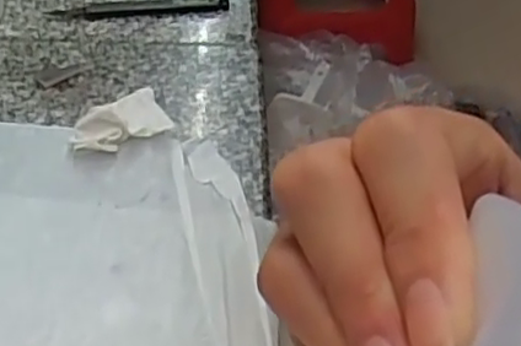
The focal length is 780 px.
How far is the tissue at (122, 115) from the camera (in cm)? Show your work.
Endpoints: (70, 142), (161, 107)
Physical size ≈ 6.7 cm
Apparent size = √((161 − 70)² + (142 − 107)²) = 97 px
Distance = focal length × physical size / apparent size = 780 × 6.7 / 97 = 53.9 cm
